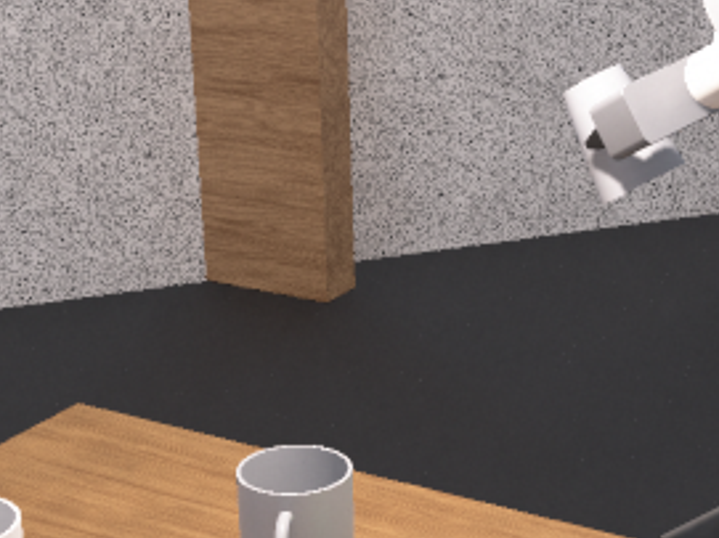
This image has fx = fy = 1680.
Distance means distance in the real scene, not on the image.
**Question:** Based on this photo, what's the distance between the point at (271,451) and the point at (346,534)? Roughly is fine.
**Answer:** 0.1 m.

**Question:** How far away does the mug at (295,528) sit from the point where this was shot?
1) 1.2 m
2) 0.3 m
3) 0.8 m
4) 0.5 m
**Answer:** 1) 1.2 m

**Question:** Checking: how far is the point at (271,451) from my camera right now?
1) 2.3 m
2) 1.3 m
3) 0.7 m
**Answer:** 2) 1.3 m

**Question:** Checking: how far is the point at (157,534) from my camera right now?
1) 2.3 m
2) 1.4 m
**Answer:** 2) 1.4 m

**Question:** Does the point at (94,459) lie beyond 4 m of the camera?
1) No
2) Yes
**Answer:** 1) No

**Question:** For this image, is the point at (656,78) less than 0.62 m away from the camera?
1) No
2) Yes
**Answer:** 1) No

